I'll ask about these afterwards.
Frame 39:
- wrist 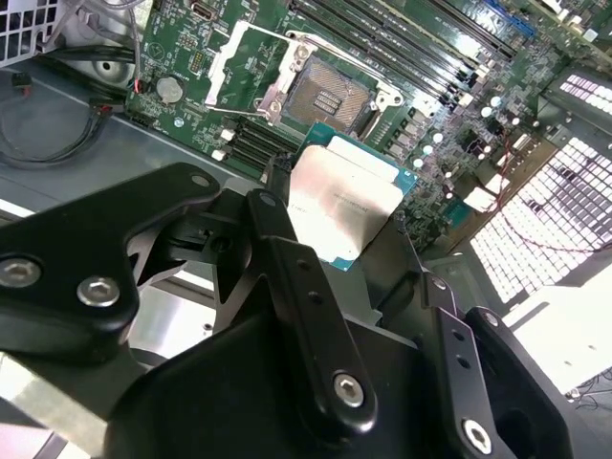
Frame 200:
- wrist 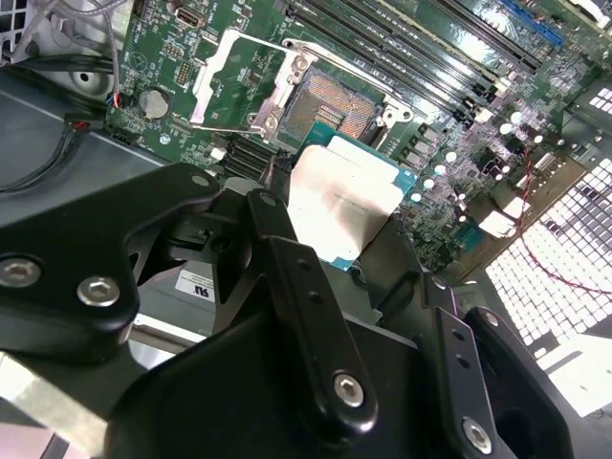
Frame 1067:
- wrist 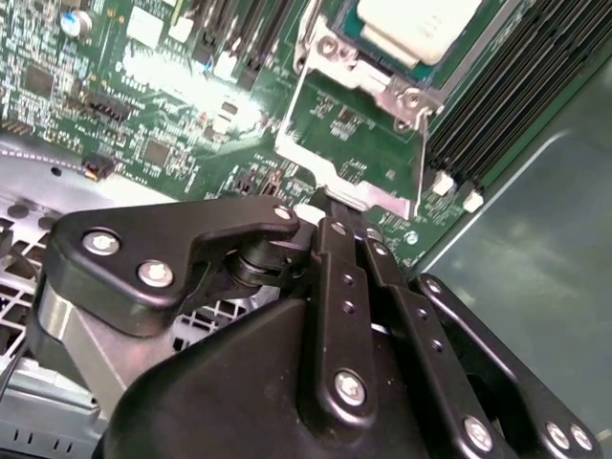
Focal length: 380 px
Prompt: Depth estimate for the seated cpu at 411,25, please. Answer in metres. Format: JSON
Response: {"value_m": 0.154}

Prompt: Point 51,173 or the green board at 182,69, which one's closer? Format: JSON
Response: {"value": "green board at 182,69"}

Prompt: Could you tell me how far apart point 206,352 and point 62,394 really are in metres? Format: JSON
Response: {"value_m": 0.154}

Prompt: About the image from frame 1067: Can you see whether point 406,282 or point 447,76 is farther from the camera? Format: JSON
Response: {"value": "point 447,76"}

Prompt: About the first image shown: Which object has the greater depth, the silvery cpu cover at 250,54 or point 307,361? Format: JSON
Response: {"value": "silvery cpu cover at 250,54"}

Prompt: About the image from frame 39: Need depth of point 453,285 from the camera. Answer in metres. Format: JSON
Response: {"value_m": 0.297}

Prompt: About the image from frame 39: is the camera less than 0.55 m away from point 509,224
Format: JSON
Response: {"value": true}

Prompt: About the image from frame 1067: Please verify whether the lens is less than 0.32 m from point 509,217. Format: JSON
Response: {"value": true}

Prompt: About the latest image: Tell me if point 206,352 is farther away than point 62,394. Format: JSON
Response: {"value": false}

